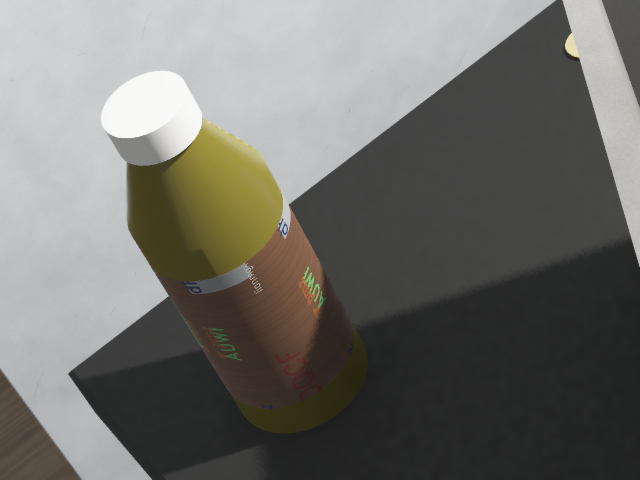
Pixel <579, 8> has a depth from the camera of 59.1cm.
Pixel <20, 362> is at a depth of 121.7cm.
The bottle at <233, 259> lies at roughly 69.3cm from the camera.
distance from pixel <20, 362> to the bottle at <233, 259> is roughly 54.7cm
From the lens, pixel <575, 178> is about 79.1cm away.
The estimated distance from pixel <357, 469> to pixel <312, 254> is 7.7cm.
